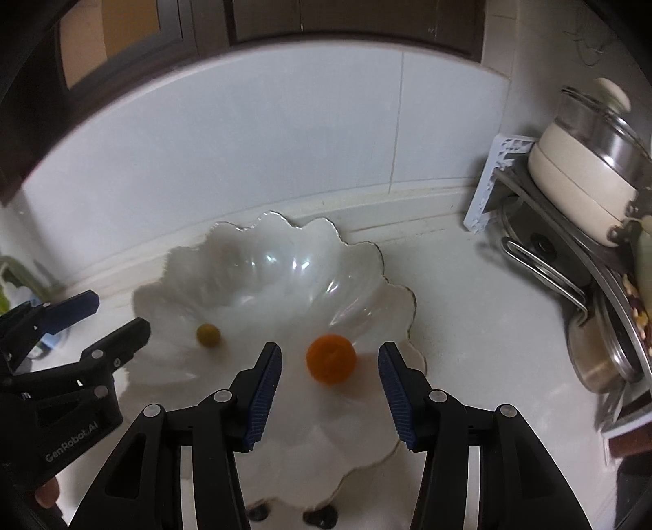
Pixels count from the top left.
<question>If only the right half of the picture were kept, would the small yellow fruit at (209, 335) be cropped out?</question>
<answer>yes</answer>
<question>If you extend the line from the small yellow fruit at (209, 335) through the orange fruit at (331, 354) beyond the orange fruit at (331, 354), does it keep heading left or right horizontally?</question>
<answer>right</answer>
